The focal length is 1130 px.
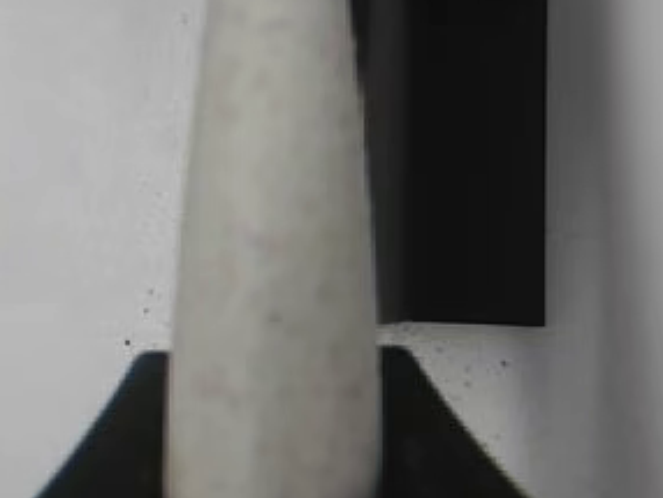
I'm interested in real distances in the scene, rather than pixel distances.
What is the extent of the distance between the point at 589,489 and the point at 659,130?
81 millimetres

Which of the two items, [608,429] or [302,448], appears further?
[608,429]

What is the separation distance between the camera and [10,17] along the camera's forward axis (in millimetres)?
277

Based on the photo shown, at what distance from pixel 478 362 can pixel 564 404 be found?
0.81 inches

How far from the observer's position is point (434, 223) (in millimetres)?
258

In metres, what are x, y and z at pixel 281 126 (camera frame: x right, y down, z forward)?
(-0.004, -0.011, 0.099)

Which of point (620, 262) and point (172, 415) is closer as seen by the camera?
point (172, 415)

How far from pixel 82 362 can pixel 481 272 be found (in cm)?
9.6

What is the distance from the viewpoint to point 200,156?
102 mm

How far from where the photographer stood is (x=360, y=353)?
0.313ft

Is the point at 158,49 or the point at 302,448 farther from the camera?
the point at 158,49

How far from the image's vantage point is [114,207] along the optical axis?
27.1 centimetres

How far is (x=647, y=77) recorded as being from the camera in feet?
0.84

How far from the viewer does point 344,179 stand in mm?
100

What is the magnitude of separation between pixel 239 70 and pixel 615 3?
0.583ft

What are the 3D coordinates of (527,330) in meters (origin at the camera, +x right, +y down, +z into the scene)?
(0.044, 0.018, 0.258)

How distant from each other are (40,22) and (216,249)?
19.8 cm

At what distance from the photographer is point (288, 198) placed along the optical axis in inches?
3.79

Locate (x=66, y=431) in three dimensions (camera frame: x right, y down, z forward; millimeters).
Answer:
(-63, 43, 270)

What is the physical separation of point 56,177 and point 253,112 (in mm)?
184

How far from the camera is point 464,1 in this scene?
25.8cm
